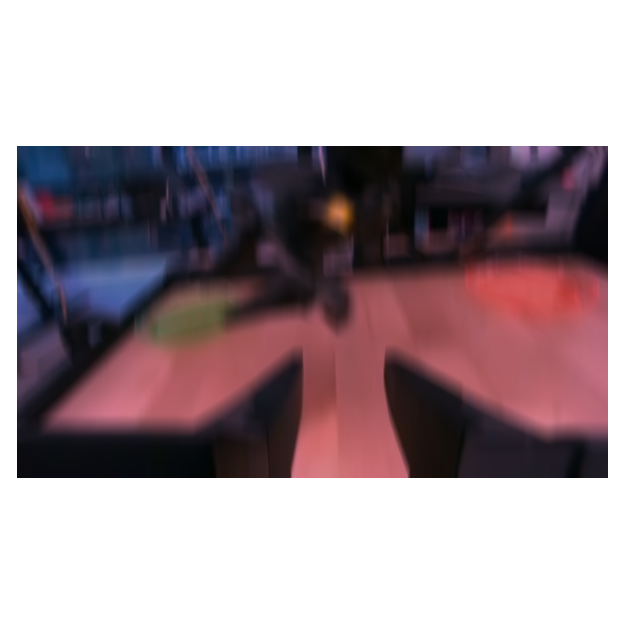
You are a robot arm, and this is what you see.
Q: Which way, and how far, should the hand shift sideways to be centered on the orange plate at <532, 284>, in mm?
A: The lateral offset of the orange plate at <532, 284> from the gripper fingertips is 303mm right.
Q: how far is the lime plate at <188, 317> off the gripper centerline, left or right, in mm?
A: The TCP must translate sideways to align with the lime plate at <188, 317>, by 200mm left.
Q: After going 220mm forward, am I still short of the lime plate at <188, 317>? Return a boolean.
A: True
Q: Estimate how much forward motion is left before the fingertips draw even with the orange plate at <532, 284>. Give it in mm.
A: Along where the gripper points, the separation between its tips and the orange plate at <532, 284> is 322mm.
